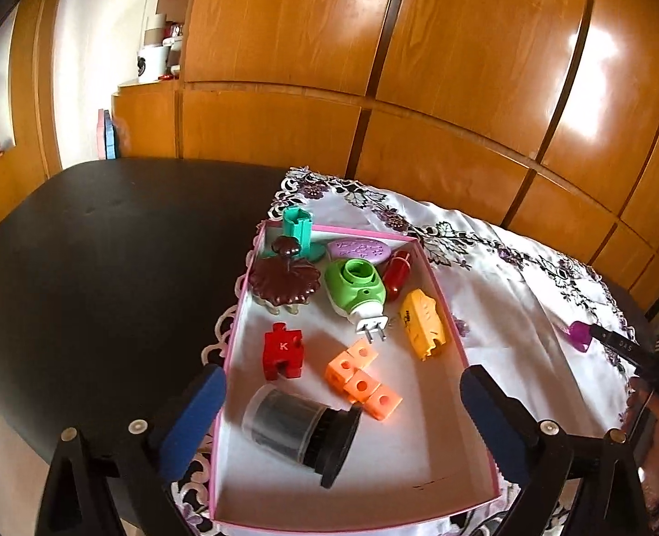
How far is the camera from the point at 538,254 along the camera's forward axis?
18.97 inches

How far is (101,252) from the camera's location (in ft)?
0.924

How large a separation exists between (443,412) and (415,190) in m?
0.466

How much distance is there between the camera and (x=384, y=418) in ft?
0.580

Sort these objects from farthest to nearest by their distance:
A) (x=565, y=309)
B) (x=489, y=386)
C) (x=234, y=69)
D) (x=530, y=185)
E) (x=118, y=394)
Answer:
(x=530, y=185) → (x=234, y=69) → (x=565, y=309) → (x=118, y=394) → (x=489, y=386)

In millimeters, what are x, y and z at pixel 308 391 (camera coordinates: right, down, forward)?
(-17, 95, 203)

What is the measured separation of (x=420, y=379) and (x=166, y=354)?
8.71 inches

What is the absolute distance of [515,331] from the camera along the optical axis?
29.4 centimetres

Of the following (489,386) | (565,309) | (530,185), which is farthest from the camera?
(530,185)

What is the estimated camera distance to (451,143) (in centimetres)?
48.3

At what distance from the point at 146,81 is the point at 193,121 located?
0.224 metres

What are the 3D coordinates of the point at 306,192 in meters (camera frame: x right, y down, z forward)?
(-0.038, -0.122, 0.447)

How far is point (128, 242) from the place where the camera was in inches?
11.93

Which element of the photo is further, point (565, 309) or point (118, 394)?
point (565, 309)

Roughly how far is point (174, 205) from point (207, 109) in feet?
0.812

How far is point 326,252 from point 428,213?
0.799 ft

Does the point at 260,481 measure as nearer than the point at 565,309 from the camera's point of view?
Yes

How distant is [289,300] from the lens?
0.774 ft

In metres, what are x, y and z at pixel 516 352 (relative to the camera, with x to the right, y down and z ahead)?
(0.218, 0.096, 0.266)

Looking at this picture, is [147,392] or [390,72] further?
[390,72]

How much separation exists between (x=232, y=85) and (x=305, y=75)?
0.473ft

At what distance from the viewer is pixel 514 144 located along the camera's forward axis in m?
0.454

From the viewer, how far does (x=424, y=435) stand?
184mm
